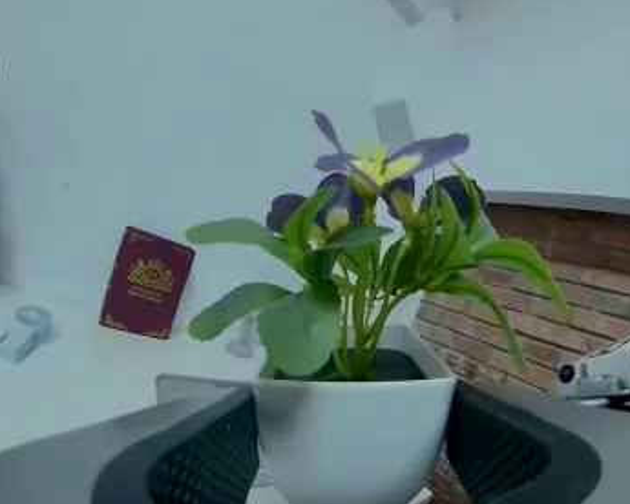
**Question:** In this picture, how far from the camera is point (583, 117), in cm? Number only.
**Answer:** 48.0

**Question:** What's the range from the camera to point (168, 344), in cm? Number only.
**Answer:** 58.3

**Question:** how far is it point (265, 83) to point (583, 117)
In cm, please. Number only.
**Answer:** 85.8

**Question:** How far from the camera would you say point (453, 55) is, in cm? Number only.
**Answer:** 90.7

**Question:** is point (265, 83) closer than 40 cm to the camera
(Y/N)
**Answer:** N

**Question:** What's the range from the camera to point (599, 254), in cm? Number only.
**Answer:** 49.0

